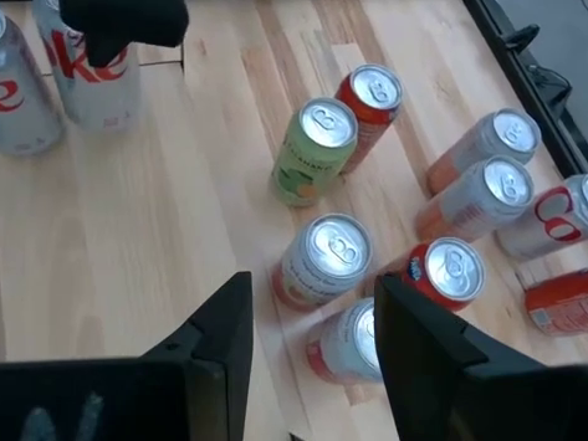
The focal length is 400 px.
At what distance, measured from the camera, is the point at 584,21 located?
2331mm

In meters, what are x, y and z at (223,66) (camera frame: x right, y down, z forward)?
(-0.091, -0.198, 0.512)

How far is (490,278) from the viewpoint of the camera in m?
0.483

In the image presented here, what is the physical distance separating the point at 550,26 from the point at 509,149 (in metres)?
2.411

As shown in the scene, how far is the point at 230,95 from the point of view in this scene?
49.9 centimetres

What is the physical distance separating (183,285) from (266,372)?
0.105 metres

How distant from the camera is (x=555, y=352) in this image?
1.525ft

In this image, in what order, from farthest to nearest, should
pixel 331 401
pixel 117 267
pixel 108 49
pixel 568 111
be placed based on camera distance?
pixel 568 111, pixel 331 401, pixel 117 267, pixel 108 49

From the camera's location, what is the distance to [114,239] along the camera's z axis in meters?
0.355

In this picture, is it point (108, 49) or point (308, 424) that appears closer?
point (108, 49)

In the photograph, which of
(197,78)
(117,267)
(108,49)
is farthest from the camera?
(197,78)

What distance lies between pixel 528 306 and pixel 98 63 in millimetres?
502

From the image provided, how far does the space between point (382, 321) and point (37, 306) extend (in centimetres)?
32.4

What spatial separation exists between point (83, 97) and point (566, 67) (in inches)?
99.39

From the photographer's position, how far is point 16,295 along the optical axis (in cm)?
31.8

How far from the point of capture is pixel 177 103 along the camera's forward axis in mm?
425

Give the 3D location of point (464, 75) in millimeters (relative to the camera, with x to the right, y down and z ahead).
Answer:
(254, -218, 608)

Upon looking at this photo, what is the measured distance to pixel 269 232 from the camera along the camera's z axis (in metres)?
0.443

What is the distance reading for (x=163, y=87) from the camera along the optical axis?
0.428 meters

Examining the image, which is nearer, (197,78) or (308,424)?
(308,424)

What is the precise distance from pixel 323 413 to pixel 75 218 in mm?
294

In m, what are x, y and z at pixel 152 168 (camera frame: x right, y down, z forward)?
(-0.140, -0.051, 0.390)

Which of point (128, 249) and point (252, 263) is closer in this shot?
point (128, 249)
